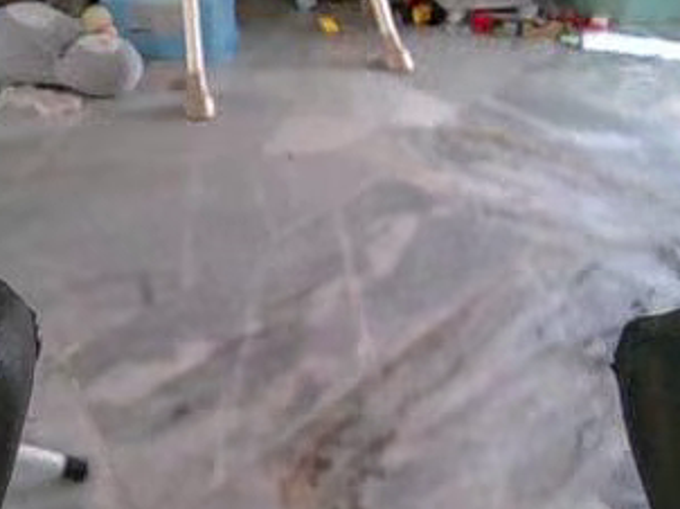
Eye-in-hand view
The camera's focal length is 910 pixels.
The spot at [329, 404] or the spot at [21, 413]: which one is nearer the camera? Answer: spot at [21, 413]
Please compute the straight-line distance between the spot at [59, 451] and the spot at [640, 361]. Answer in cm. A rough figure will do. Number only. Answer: 111
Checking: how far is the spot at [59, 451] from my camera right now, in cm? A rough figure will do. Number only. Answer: 111
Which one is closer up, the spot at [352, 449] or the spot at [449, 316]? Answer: spot at [352, 449]
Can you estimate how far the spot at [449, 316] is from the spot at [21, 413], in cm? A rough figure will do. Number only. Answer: 136
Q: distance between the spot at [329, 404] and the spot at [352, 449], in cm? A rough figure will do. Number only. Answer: 8
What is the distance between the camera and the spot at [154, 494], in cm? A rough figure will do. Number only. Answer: 108
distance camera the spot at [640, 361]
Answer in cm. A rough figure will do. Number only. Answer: 10
